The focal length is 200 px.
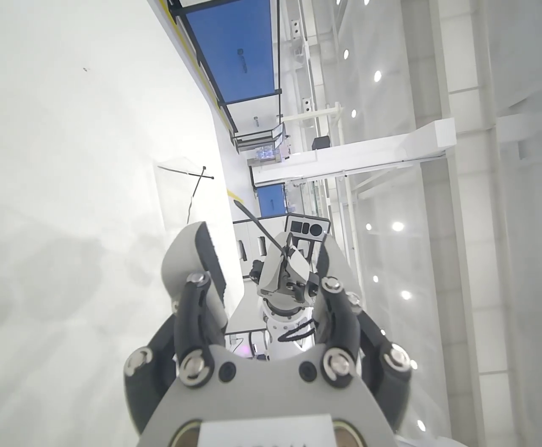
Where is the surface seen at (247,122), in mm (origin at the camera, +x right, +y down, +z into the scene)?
(-354, -2029, 3494)

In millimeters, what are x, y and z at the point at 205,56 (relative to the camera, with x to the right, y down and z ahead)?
(-680, -1970, 2088)

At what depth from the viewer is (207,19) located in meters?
1.707

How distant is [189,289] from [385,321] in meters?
4.993

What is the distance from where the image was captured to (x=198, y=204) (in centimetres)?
40.2

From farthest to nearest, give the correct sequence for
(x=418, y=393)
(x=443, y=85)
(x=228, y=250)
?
1. (x=418, y=393)
2. (x=443, y=85)
3. (x=228, y=250)

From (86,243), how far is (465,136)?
330.3 centimetres

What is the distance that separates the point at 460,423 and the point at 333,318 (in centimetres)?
468.7

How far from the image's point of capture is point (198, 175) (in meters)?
0.429

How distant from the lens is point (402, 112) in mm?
2805

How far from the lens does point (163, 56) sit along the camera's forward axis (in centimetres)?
32.6

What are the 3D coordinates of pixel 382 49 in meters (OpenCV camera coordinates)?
(1.807, -2.905, 2.904)

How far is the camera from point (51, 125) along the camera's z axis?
0.448ft

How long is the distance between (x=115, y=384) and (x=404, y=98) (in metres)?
3.933

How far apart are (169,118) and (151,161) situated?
4.72 inches

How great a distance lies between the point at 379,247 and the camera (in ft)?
12.941

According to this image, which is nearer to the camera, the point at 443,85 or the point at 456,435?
the point at 443,85

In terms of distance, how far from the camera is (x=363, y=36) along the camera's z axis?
10.562 feet

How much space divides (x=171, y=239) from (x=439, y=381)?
4497 mm

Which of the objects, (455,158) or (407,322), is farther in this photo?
(407,322)

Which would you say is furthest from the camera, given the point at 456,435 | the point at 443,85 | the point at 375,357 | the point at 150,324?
the point at 456,435

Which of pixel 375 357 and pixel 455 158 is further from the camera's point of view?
pixel 455 158

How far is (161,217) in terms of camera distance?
10.49 inches
